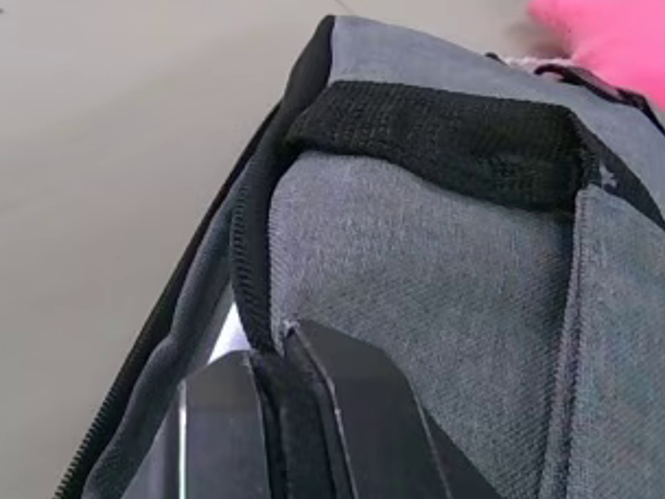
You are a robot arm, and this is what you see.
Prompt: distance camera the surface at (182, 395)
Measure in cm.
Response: ~7.4 cm.

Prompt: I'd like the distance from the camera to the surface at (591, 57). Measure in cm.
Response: ~31.7 cm.

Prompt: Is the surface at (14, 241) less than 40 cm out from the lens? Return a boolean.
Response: True

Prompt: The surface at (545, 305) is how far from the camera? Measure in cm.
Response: ~12.9 cm.

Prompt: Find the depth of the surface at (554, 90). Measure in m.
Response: ~0.209 m.

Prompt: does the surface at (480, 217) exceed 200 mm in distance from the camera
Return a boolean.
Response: False

